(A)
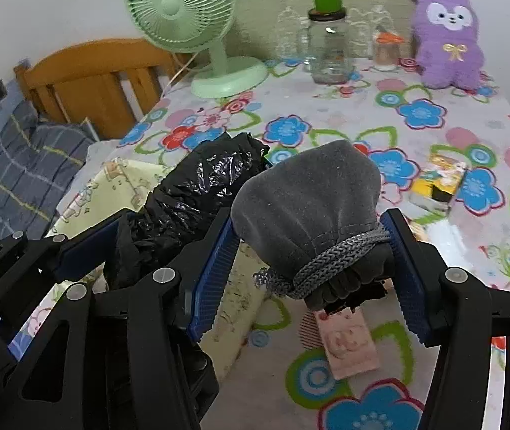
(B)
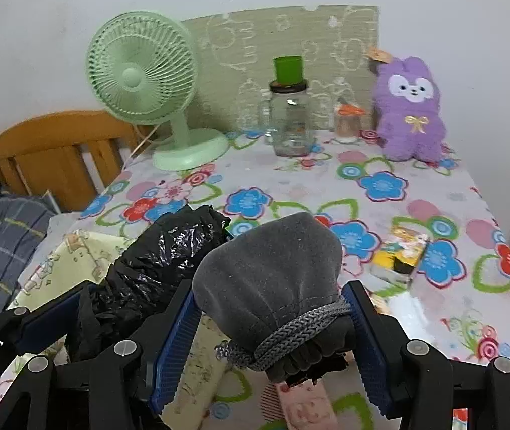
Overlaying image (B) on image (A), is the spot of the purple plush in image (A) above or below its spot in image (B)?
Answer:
above
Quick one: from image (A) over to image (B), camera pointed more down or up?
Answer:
up
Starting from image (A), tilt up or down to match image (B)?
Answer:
up
